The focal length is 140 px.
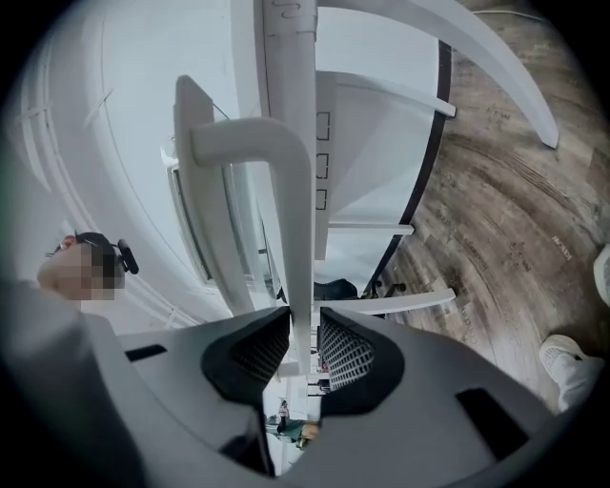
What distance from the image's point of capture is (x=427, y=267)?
0.669 metres

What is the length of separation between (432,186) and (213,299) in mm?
2891

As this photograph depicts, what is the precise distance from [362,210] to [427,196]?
394mm

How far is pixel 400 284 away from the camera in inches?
34.45

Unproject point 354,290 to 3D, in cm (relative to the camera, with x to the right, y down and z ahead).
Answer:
(41.4, 40.5, 112.7)

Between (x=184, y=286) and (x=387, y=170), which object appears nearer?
(x=387, y=170)

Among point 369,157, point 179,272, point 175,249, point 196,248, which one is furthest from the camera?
point 179,272

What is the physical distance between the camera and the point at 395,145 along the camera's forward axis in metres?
0.550

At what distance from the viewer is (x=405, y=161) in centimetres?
59.7

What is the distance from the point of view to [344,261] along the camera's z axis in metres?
1.151

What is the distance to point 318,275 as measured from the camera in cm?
130.8

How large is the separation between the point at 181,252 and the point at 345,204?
1576 mm

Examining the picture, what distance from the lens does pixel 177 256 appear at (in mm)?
1265

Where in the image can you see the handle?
[301, 237]

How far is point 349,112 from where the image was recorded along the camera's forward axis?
18.89 inches

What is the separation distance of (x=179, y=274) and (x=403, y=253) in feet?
8.292

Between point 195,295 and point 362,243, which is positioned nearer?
point 362,243

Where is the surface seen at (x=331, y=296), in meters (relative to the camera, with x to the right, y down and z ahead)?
(0.214, 0.443, 1.095)
